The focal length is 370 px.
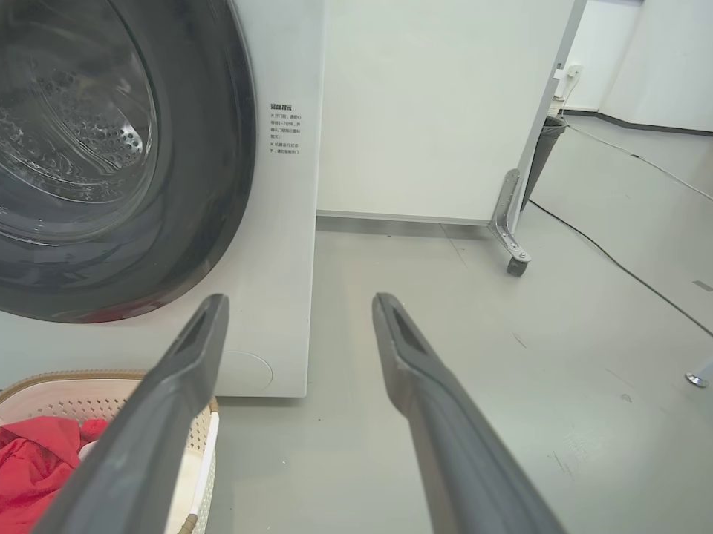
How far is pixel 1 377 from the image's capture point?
1.631 ft

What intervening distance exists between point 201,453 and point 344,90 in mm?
839

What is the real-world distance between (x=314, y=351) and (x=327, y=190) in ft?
1.680

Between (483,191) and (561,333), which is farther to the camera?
(483,191)

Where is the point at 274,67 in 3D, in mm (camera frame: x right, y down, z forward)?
(-75, -181, 339)

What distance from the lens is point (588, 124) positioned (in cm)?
316.0

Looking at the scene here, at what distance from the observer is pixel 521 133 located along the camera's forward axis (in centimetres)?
102.0

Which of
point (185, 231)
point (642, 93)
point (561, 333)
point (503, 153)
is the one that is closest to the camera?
point (185, 231)

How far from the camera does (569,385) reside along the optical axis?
714mm

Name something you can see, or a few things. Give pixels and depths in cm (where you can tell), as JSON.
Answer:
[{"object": "cable", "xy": [638, 279]}, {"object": "laundry basket", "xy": [53, 400], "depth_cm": 42.2}]

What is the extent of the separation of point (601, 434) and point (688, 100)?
3.213 metres

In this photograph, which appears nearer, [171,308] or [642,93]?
[171,308]

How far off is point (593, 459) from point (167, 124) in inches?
29.18

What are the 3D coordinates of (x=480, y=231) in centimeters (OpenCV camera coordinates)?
(39.3, -11.3, 124.5)

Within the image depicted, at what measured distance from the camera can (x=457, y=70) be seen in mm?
924

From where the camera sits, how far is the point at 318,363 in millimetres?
692

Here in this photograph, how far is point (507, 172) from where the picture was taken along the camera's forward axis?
1076mm

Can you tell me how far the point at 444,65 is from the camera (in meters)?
0.915
